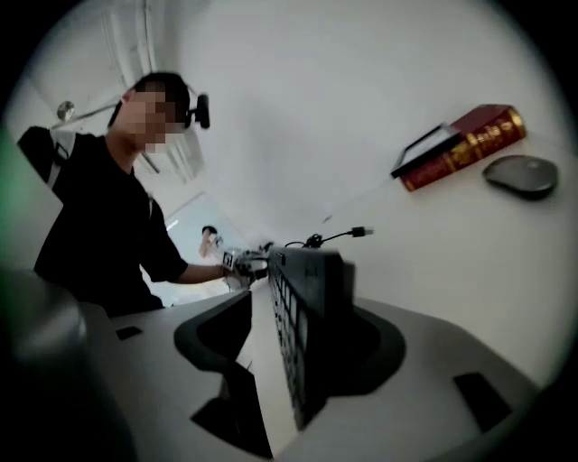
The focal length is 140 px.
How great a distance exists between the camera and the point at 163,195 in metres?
2.001

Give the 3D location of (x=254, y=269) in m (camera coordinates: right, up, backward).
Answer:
(-0.123, -0.147, -0.457)

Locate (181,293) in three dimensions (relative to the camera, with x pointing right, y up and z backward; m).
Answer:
(-1.895, -1.173, -1.905)

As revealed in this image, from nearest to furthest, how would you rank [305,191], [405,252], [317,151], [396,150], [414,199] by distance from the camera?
[405,252], [414,199], [396,150], [317,151], [305,191]

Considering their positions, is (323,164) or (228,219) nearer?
(323,164)

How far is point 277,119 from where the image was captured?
559mm

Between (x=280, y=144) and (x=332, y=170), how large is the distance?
1.066 ft

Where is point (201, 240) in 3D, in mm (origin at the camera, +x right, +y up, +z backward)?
(-1527, -229, -2143)

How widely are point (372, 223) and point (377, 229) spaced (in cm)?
3.8

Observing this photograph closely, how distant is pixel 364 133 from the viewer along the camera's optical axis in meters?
0.364

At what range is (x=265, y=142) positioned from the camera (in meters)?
0.725

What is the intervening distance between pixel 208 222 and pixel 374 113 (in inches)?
102.50

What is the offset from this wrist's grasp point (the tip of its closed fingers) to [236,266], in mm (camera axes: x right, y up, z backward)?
(-183, -88, -353)

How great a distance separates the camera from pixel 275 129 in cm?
61.1

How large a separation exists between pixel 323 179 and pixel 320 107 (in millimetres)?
310

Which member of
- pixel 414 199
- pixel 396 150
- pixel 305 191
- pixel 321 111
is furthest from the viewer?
pixel 305 191

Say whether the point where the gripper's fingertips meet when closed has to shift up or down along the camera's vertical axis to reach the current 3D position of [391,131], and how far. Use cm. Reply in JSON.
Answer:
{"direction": "up", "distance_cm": 34.0}

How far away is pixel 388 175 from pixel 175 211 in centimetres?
292.4

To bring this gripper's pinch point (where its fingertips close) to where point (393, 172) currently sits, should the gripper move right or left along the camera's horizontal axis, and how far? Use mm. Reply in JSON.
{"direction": "right", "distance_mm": 207}

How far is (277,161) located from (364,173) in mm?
508

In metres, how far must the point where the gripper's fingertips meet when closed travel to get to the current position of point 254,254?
0.426

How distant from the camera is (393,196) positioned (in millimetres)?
288

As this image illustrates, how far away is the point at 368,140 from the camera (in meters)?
0.373

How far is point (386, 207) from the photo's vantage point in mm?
277

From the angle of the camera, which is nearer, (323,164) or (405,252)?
(405,252)

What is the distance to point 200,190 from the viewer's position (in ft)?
7.468

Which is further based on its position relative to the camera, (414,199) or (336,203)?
(336,203)
